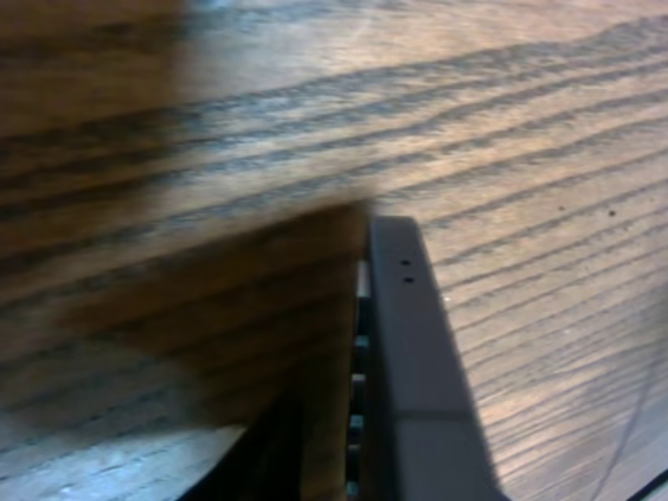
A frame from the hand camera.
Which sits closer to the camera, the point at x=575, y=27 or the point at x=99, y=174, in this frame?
the point at x=99, y=174
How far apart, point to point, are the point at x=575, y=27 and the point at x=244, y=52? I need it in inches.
2.6 in
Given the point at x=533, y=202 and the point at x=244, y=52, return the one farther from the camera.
the point at x=533, y=202
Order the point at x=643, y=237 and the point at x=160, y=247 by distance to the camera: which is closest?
the point at x=160, y=247
